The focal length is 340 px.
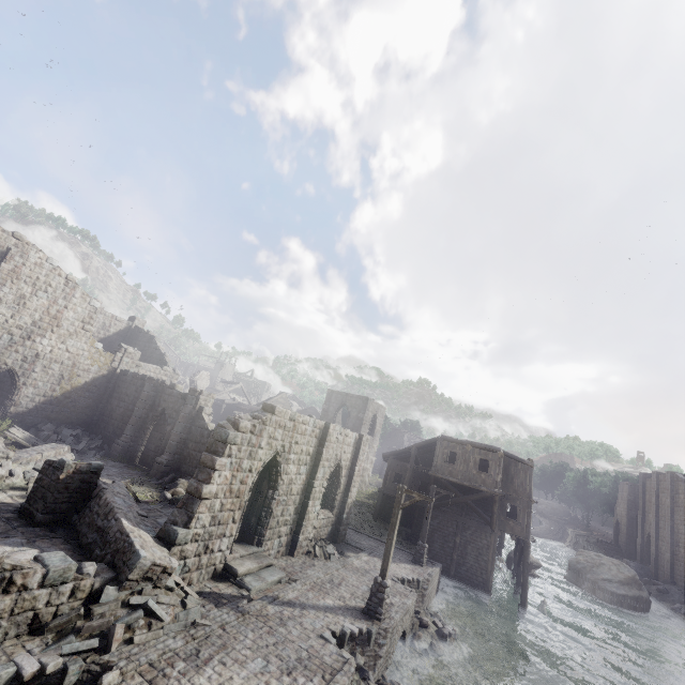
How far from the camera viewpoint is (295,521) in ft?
56.5

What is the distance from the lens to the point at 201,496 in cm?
1157

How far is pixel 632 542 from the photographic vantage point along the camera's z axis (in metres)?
52.0

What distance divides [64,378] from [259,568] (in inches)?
837

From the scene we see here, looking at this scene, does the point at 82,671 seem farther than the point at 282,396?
No

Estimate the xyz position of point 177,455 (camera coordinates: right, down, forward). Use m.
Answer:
(-10.64, 7.26, 22.03)

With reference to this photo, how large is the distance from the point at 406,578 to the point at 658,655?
69.0 feet

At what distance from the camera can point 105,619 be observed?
27.2 ft

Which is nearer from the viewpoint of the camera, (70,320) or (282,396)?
(70,320)

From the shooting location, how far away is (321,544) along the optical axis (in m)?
18.7

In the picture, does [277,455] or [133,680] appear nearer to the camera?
[133,680]

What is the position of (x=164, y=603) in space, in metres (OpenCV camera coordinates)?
(-4.93, 7.21, 9.48)

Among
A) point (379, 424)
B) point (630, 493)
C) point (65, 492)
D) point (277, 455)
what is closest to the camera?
point (65, 492)

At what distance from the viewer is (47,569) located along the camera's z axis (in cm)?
791

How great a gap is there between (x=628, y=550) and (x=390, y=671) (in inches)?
2367

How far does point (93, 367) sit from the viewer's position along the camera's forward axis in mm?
26531

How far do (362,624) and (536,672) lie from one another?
1157cm

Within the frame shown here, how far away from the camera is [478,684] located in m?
14.1

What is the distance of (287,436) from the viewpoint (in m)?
15.7

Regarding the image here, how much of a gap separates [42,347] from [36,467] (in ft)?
37.6

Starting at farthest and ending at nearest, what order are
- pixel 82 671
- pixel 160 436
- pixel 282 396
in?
pixel 282 396, pixel 160 436, pixel 82 671

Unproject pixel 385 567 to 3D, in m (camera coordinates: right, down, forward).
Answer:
(1.72, 8.95, 13.61)

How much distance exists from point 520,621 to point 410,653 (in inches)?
513
